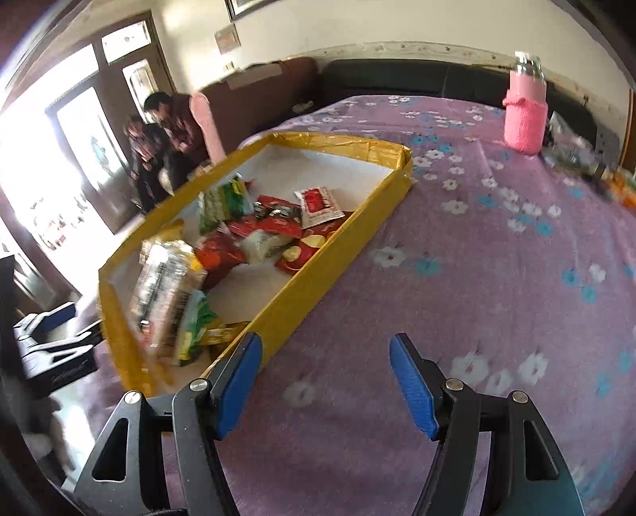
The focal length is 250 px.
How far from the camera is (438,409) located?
0.205 feet

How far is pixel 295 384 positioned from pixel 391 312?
0.078 metres

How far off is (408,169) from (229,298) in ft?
0.675

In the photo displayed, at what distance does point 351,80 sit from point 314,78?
0.355 metres

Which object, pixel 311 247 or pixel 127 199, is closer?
pixel 311 247

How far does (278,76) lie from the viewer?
1.136 m

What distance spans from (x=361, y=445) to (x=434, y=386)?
67 mm

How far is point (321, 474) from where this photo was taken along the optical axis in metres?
0.099

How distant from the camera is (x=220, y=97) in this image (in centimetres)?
94.0

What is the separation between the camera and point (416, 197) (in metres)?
0.229

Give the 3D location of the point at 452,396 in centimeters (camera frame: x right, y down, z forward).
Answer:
(4.2, 4.1, 6.5)

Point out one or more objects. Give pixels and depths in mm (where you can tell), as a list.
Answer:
- pink-sleeved bottle [524, 115]
- box [318, 274]: 161 mm
- large pack [167, 294]: 141 mm

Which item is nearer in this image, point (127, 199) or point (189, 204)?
point (189, 204)

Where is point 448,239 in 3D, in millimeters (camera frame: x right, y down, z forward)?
(105, -28, 188)

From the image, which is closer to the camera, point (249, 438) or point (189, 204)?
point (249, 438)

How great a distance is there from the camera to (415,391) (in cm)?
7.7

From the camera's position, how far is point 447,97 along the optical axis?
94.7cm

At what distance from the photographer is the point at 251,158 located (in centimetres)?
32.7
